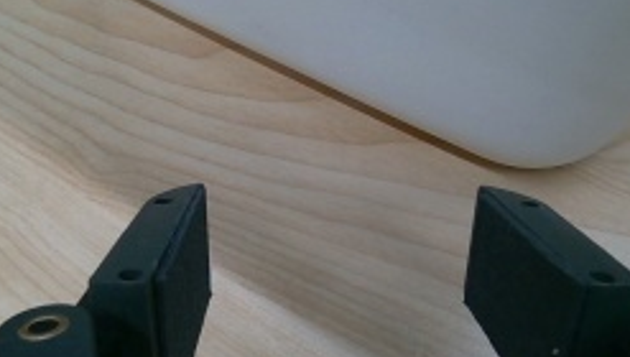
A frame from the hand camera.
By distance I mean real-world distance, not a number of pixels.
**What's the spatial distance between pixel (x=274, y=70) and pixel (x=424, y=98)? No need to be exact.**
69 mm

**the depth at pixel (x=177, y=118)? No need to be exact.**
212 mm

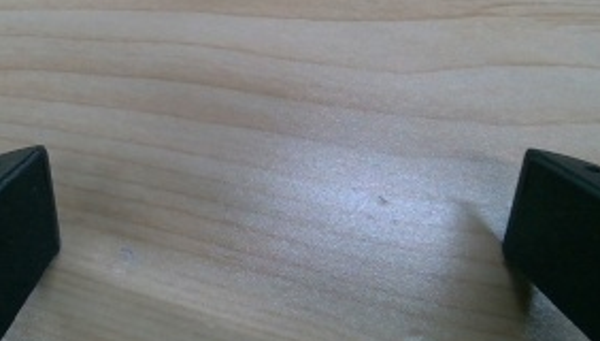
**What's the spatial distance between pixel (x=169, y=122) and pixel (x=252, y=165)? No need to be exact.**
22 mm

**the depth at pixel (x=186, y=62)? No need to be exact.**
112 mm

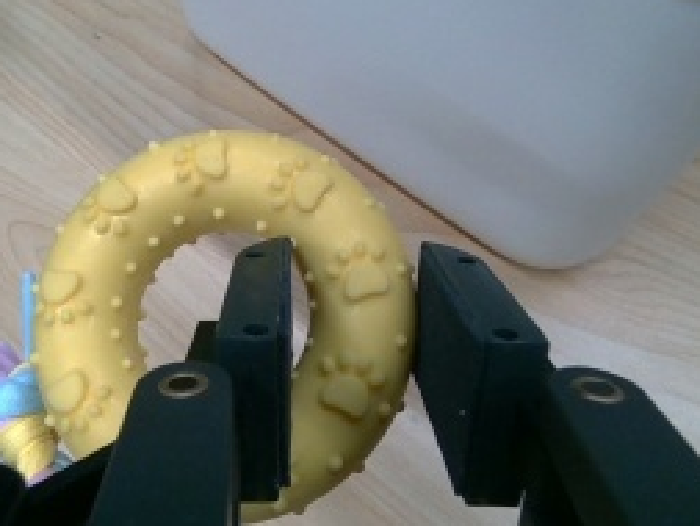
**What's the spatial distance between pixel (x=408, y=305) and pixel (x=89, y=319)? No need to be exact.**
53 mm

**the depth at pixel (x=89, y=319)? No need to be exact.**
97 mm

